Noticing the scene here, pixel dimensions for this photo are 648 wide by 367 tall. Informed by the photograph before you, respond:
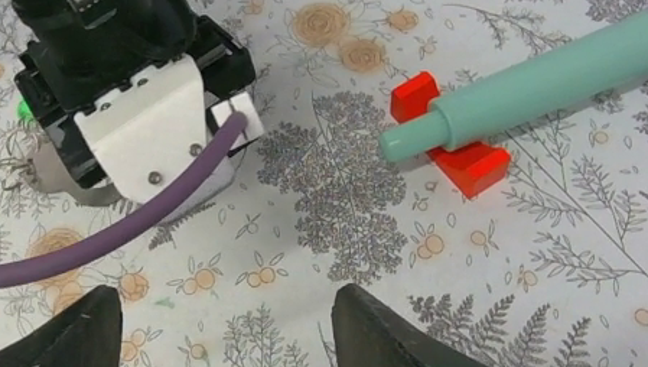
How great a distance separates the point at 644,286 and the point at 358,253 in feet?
0.483

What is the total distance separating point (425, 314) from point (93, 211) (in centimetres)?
21.3

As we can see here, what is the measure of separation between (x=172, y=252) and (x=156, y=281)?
2.0cm

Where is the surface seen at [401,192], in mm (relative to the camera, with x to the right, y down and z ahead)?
(44, 6, 381)

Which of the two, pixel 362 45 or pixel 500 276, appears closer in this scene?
pixel 500 276

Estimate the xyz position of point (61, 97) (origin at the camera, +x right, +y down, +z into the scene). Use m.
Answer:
(-0.125, -0.041, 0.285)

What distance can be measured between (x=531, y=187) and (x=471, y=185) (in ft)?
0.127

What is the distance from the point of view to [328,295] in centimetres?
35.3

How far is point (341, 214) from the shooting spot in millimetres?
376

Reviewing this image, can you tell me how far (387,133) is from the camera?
1.201 ft

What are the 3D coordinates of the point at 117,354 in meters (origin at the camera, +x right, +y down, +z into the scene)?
(-0.048, 0.040, 0.137)

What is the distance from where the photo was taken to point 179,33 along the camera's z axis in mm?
292

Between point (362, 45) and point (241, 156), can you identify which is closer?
point (241, 156)

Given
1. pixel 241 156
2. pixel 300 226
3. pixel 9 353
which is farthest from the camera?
pixel 241 156

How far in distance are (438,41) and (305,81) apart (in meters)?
0.091

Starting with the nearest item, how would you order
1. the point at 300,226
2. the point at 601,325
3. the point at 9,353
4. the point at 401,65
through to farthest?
the point at 9,353, the point at 601,325, the point at 300,226, the point at 401,65

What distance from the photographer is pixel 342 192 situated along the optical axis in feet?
1.258

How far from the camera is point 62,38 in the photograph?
0.890ft

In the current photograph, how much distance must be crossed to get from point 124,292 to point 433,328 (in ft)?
0.583

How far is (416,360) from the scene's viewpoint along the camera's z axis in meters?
0.098

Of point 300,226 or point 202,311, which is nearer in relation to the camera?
point 202,311

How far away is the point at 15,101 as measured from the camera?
0.434m

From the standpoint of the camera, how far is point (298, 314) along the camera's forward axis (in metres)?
0.349
